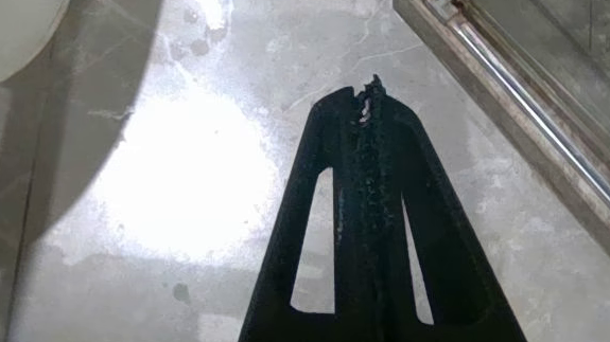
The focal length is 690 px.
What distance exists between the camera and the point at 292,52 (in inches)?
26.36

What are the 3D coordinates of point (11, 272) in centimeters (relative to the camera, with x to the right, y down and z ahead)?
(-26.5, 9.2, 62.3)

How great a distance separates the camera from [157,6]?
67.3 centimetres

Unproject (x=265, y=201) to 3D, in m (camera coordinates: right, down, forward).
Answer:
(-0.035, 0.028, 0.634)

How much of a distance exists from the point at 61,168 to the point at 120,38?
0.454 ft

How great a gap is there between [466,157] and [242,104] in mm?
219

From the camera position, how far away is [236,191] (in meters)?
0.64

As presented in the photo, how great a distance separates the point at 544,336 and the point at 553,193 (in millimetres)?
130

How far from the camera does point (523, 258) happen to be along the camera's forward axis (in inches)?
25.11

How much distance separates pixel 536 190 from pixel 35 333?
476mm

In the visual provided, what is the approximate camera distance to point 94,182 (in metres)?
0.64

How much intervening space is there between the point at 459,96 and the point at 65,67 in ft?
1.25

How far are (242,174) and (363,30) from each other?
0.19 m

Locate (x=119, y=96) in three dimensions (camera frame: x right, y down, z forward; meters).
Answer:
(-0.176, -0.071, 0.655)

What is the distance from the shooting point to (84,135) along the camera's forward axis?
64.7 centimetres

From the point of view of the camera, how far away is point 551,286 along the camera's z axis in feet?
2.08

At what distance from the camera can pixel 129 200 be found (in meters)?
0.64

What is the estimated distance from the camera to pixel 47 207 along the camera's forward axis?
0.63 meters
